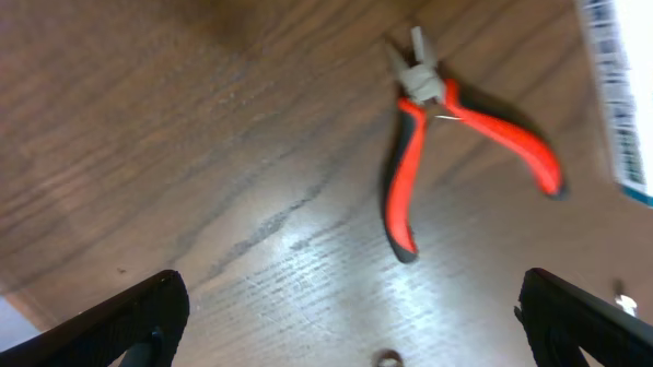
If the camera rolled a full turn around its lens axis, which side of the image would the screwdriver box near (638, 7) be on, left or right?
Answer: right
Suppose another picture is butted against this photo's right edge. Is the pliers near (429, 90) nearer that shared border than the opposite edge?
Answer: yes
